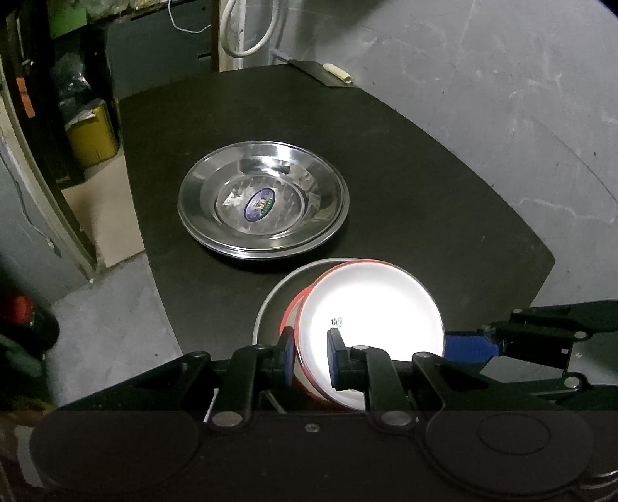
Along the camera's viewing axis, the surface at <235, 165> is 299 mm out.
In camera coordinates, the surface at <503, 391> has a depth of 61 mm.
The surface at <75, 232> has a depth from the camera of 841 mm.
The distance between the lens and the surface at <94, 205> is 1182 mm.
The surface at <235, 165> and the surface at <94, 205> are 1398 mm apart.
From where the picture was taken, the surface at <406, 101> is about 471 mm away.
